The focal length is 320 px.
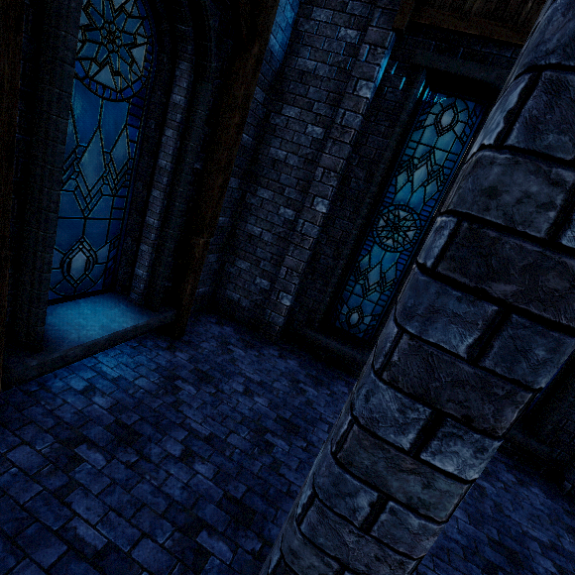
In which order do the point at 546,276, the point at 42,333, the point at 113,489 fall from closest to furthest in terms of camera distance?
the point at 546,276 → the point at 113,489 → the point at 42,333

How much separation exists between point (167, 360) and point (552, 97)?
200 inches

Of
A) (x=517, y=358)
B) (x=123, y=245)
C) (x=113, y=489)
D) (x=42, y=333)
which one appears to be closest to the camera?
(x=517, y=358)

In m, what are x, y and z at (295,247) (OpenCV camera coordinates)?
(0.16, -0.76, 6.15)

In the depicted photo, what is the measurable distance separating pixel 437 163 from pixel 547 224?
5.41 m

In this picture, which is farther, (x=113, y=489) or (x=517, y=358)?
(x=113, y=489)

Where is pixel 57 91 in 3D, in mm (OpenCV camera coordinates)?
(-1826, -1552, 2560)

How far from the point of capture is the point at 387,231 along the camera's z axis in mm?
6020

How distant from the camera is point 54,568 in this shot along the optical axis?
2.26 meters

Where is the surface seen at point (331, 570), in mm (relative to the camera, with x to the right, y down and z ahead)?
(187, 1204, 1316)

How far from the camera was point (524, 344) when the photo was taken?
95 centimetres

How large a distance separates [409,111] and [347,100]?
105cm

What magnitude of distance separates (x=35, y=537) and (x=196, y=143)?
4.28 m

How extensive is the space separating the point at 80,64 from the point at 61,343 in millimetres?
2915

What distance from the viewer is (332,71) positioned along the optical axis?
547 centimetres

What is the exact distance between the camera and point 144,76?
12.8 feet

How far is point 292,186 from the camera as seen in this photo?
19.8 feet

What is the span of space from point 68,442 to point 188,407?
1344 mm

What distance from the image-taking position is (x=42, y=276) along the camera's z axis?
303 centimetres

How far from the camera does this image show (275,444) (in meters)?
4.09

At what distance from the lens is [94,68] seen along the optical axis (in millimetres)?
3353

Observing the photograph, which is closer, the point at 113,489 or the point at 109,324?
the point at 113,489
